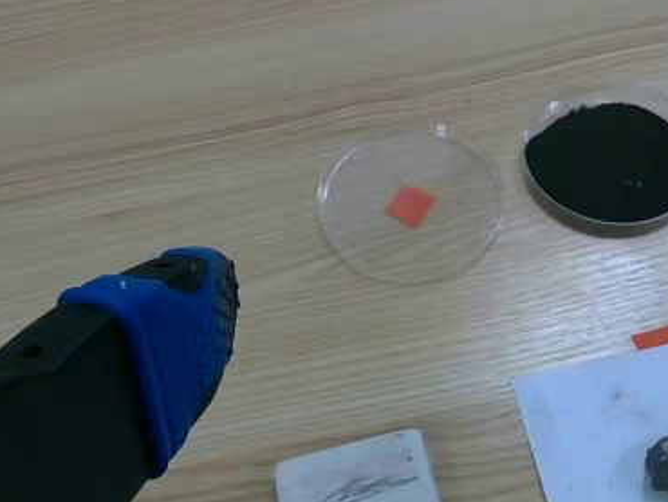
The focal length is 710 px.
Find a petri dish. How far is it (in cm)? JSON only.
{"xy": [412, 201], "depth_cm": 35.5}
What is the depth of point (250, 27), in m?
0.421
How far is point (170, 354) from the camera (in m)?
0.095
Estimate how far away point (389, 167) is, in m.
0.366
